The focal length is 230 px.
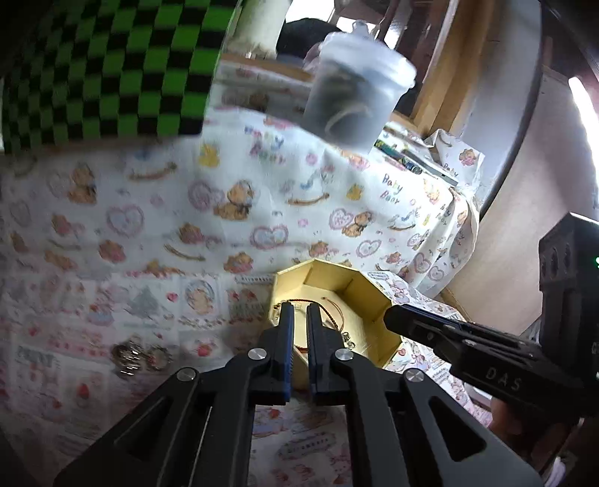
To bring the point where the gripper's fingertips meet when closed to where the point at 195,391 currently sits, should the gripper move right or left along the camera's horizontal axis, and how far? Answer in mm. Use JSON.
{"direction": "left", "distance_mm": 33}

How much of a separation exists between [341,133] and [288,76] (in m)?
0.122

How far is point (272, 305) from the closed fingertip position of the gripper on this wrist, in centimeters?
4.2

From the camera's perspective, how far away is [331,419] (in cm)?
14.4

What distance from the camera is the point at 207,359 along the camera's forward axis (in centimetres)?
15.5

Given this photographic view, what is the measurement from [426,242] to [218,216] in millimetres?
292

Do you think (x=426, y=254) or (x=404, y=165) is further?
(x=426, y=254)

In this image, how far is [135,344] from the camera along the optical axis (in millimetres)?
137

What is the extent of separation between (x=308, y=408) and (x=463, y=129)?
496 mm

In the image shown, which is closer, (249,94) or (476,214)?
(249,94)

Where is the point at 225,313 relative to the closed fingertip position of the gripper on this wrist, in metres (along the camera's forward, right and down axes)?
(0.061, -0.064, 0.021)

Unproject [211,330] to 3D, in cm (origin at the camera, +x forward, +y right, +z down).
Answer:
(17.5, -7.2, 6.7)

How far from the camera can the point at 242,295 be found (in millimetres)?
211

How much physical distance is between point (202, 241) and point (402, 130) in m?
0.320

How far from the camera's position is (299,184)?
18.3 centimetres

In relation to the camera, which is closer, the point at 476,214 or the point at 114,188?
the point at 114,188

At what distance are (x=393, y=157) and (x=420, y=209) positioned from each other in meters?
0.071

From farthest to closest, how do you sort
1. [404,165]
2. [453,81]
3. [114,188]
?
[453,81], [404,165], [114,188]

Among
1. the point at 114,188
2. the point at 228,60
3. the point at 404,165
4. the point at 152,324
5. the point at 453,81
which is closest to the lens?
the point at 114,188

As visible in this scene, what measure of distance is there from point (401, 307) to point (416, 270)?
0.222 m

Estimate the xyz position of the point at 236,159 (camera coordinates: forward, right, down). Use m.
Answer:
(0.151, -0.044, -0.064)

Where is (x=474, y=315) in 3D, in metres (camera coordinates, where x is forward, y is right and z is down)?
(0.311, 0.316, 0.117)

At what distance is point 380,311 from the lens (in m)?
0.221

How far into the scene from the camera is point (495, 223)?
280 millimetres

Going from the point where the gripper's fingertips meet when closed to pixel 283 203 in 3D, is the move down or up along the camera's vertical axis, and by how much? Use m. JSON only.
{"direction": "up", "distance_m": 0.074}

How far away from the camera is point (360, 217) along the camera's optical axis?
0.765 feet

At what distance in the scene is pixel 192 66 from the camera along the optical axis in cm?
8.1
